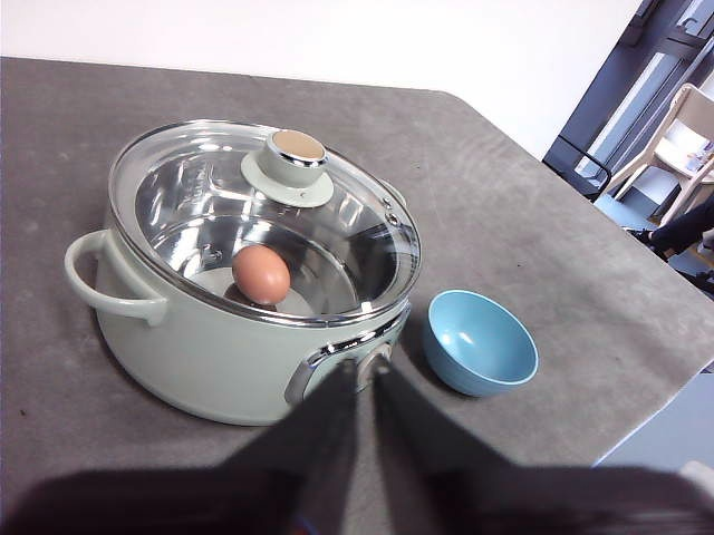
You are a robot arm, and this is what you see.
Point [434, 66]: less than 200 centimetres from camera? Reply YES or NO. YES
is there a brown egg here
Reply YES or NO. YES
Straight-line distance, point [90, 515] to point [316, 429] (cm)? ~4.3 centimetres
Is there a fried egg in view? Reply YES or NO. NO
